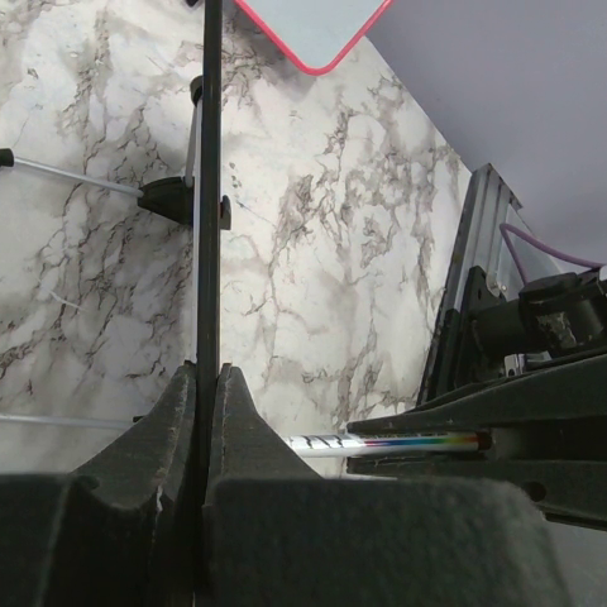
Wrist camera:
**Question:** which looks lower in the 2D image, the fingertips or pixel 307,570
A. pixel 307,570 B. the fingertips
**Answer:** A. pixel 307,570

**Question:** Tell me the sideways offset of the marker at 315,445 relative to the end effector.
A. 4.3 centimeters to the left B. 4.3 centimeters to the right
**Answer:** B. 4.3 centimeters to the right

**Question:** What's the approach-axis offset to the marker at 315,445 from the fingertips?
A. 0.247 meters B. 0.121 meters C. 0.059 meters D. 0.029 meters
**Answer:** D. 0.029 meters

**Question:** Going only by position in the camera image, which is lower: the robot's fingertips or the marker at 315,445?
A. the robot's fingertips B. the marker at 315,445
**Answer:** B. the marker at 315,445

